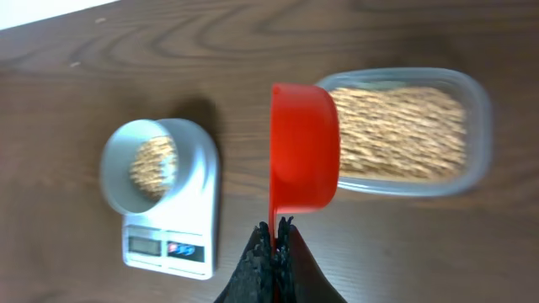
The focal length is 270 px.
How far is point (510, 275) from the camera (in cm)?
27.3
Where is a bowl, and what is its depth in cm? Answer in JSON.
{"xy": [456, 83], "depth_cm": 24.6}
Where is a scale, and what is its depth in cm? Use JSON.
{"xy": [169, 227], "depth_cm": 39.0}
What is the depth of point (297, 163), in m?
0.09
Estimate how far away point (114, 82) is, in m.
0.49
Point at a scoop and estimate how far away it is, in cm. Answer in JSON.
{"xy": [306, 141], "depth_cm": 9.4}
